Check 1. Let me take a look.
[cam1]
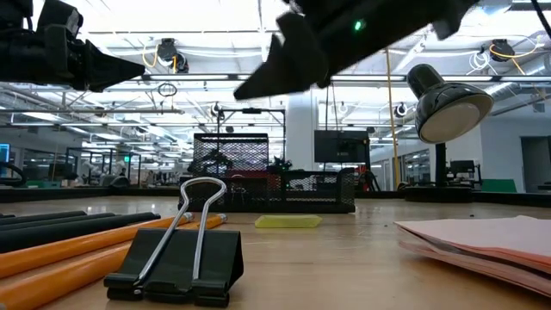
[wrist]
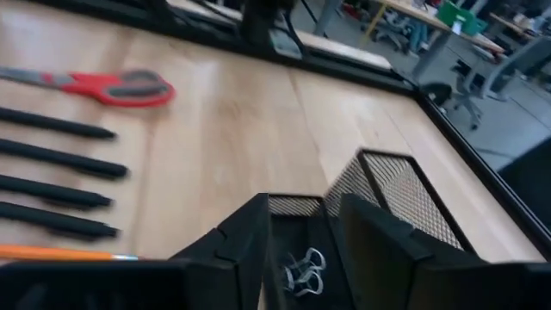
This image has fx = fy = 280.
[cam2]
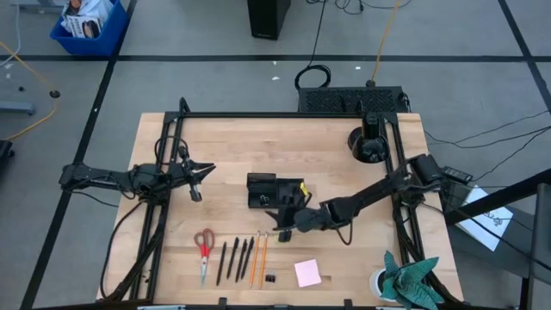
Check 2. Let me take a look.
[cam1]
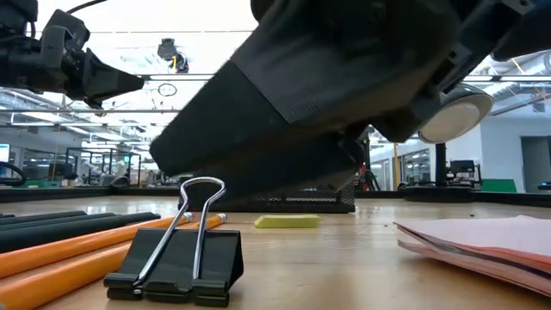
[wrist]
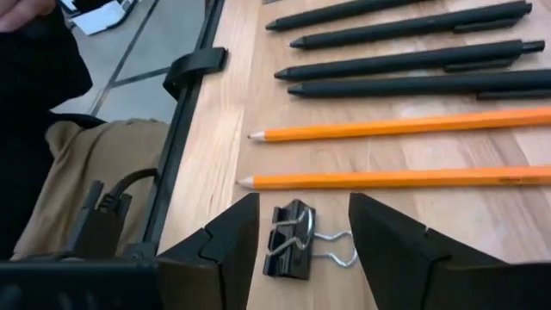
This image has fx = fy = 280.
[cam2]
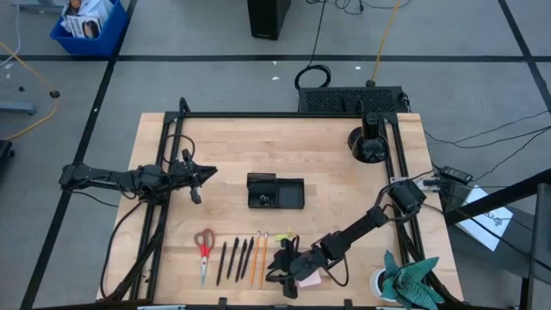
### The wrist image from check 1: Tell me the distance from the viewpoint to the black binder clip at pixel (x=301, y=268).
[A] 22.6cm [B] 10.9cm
[A] 22.6cm

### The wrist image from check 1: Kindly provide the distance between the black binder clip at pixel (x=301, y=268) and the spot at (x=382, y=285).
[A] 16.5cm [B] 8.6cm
[A] 16.5cm

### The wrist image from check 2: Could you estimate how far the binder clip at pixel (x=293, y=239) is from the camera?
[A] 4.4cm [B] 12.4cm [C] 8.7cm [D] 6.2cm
[B] 12.4cm

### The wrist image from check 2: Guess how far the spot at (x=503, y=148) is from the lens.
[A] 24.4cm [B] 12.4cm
[B] 12.4cm

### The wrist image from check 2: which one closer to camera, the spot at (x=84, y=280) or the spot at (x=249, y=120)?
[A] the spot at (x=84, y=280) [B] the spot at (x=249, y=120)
[A] the spot at (x=84, y=280)

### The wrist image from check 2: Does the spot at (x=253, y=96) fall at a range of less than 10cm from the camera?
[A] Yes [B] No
[B] No

